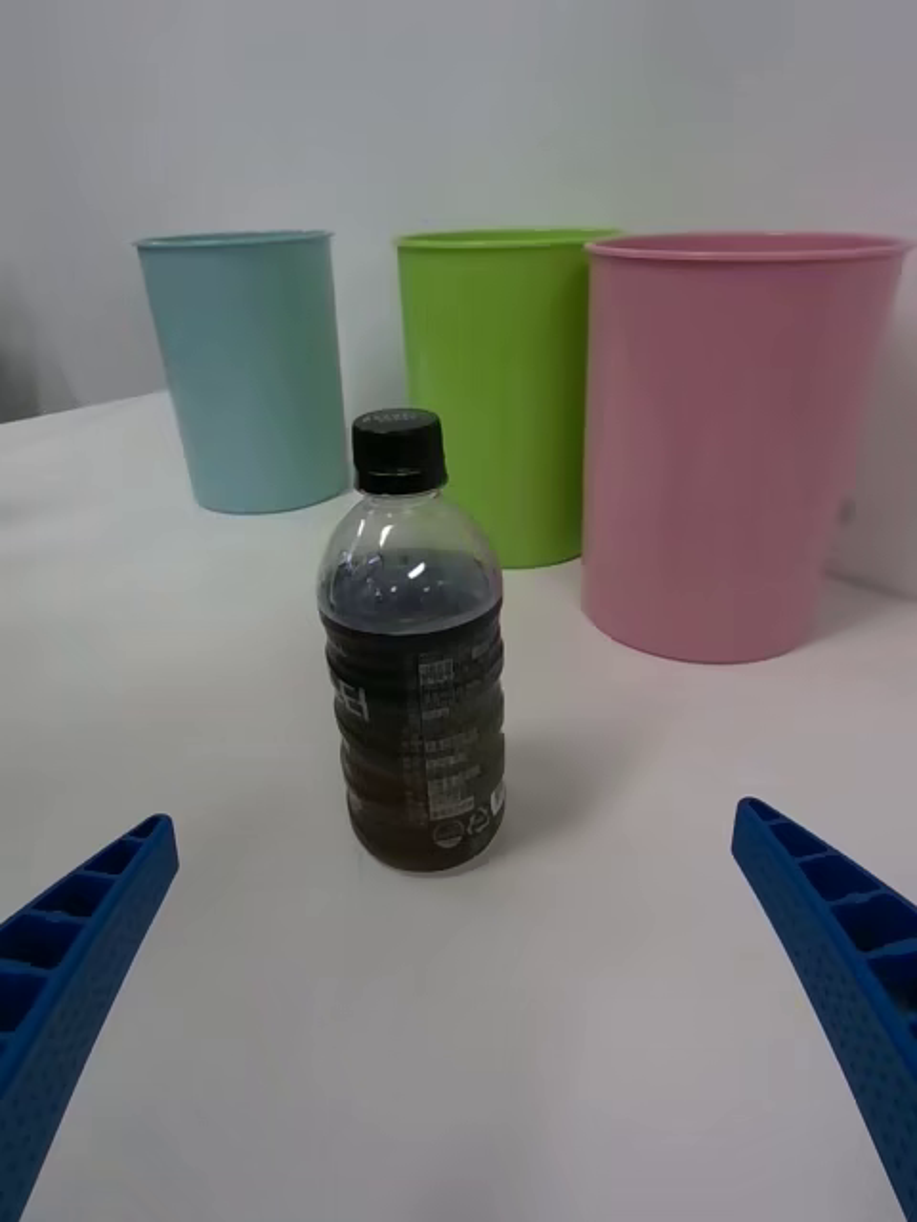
Question: Pulling the pink bin at (725, 413) toward the side edge of the photo it's closest to: left or right?
Answer: right

Question: Which side of the image centre has room free of the pink bin at (725, 413), left or right?
Answer: left

